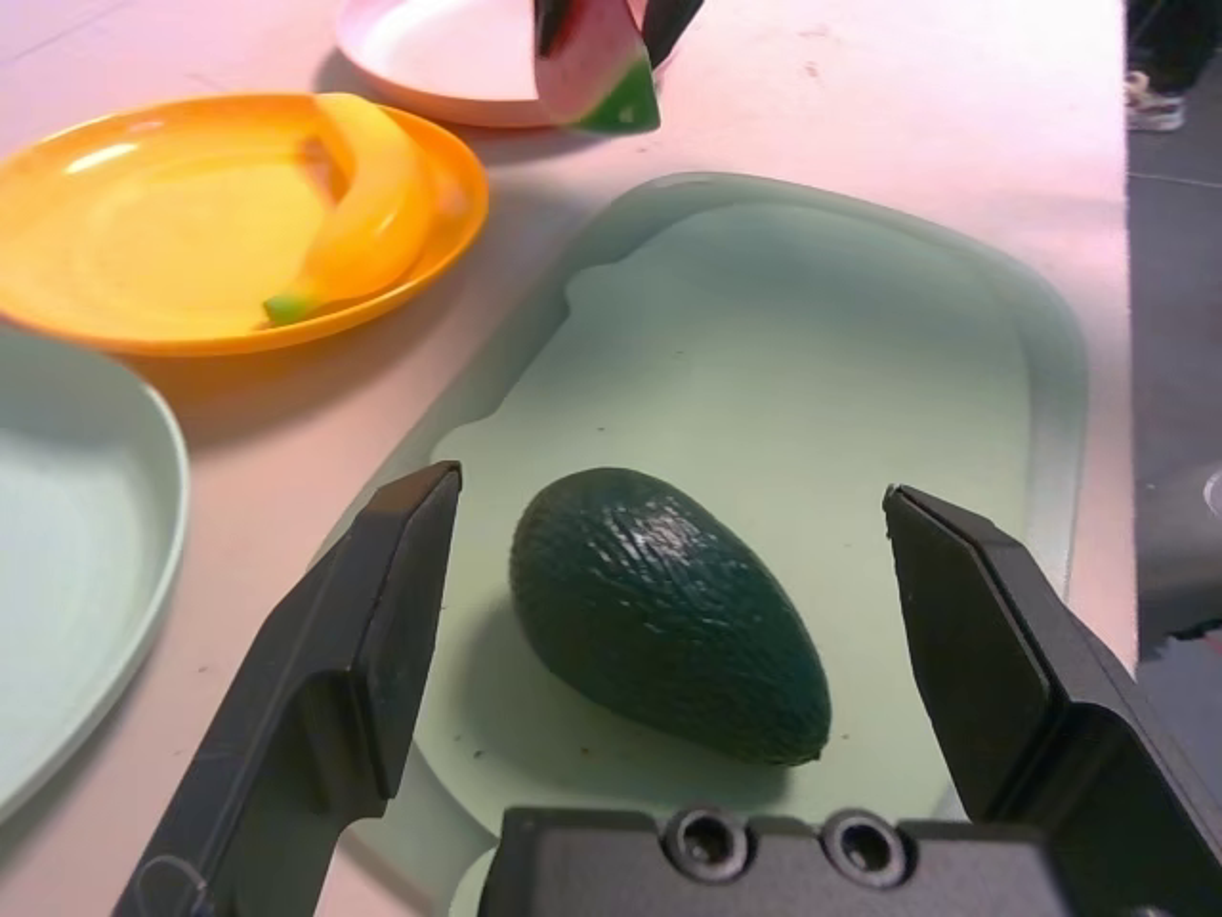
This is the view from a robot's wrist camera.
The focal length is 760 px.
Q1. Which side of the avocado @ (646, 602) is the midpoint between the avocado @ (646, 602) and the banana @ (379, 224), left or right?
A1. left

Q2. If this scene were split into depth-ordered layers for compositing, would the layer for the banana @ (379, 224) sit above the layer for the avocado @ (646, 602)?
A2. no

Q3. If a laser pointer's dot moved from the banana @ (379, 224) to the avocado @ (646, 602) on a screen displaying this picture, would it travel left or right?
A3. right

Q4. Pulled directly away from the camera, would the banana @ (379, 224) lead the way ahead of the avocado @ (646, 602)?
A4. yes

